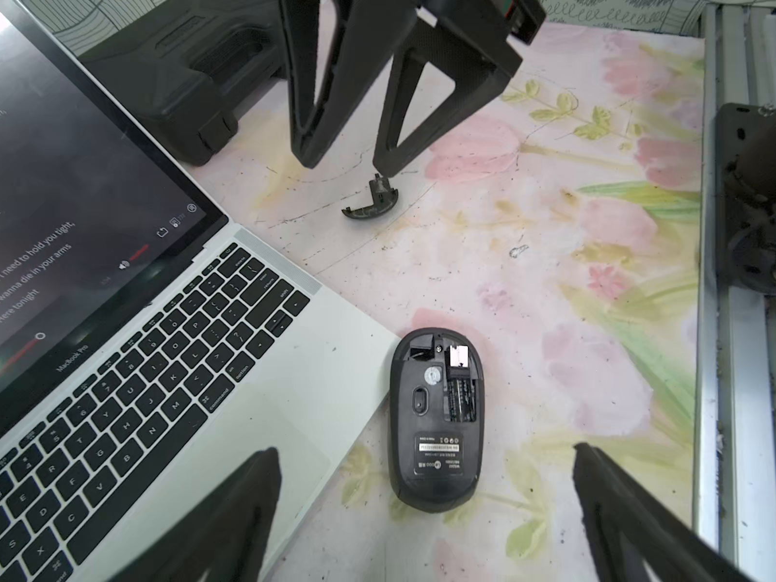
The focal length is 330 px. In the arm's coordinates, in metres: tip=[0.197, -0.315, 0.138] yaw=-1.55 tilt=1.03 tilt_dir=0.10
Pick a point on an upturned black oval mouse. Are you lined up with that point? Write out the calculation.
Upturned black oval mouse: at (436, 424)
Spot straight below the gripper: (451, 483)
Offset right in the picture ~ -0.007 m
Offset up in the picture ~ 0.028 m
Picture right, in the arm's axes = (cos(yaw), sin(yaw)) = (cos(-1.55), sin(-1.55)) = (0.021, -1.000)
Picture up, in the arm's axes = (-sin(yaw), cos(yaw)) = (1.000, 0.021)
Move = offset right * picture right + offset up * picture up = -0.007 * (0.021, -1.000) + 0.028 * (1.000, 0.021) = (0.028, 0.008) m
Target = tip + move = (0.197, -0.315) + (0.028, 0.008) = (0.225, -0.307) m
Length of the move = sqrt(0.028**2 + 0.008**2) = 0.029 m
Lined up (within 0.02 m)? 0.029 >= 0.02, so no
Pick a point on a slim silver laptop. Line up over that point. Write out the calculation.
Slim silver laptop: at (290, 362)
Spot straight below the gripper: (451, 483)
Offset right in the picture ~ -0.115 m
Offset up in the picture ~ 0.072 m
Picture right, in the arm's axes = (cos(yaw), sin(yaw)) = (cos(-1.55), sin(-1.55)) = (0.021, -1.000)
Picture up, in the arm's axes = (-sin(yaw), cos(yaw)) = (1.000, 0.021)
Move = offset right * picture right + offset up * picture up = -0.115 * (0.021, -1.000) + 0.072 * (1.000, 0.021) = (0.070, 0.117) m
Target = tip + move = (0.197, -0.315) + (0.070, 0.117) = (0.267, -0.198) m
Length of the move = sqrt(0.070**2 + 0.117**2) = 0.136 m
Lined up to begin with (within 0.02 m)? 0.136 >= 0.02, so no
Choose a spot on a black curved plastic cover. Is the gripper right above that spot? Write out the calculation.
Black curved plastic cover: at (373, 202)
Spot straight below the gripper: (451, 483)
Offset right in the picture ~ -0.067 m
Offset up in the picture ~ 0.220 m
Picture right, in the arm's axes = (cos(yaw), sin(yaw)) = (cos(-1.55), sin(-1.55)) = (0.021, -1.000)
Picture up, in the arm's axes = (-sin(yaw), cos(yaw)) = (1.000, 0.021)
Move = offset right * picture right + offset up * picture up = -0.067 * (0.021, -1.000) + 0.220 * (1.000, 0.021) = (0.219, 0.072) m
Target = tip + move = (0.197, -0.315) + (0.219, 0.072) = (0.416, -0.243) m
Length of the move = sqrt(0.219**2 + 0.072**2) = 0.231 m
Lined up (within 0.02 m)? 0.231 >= 0.02, so no
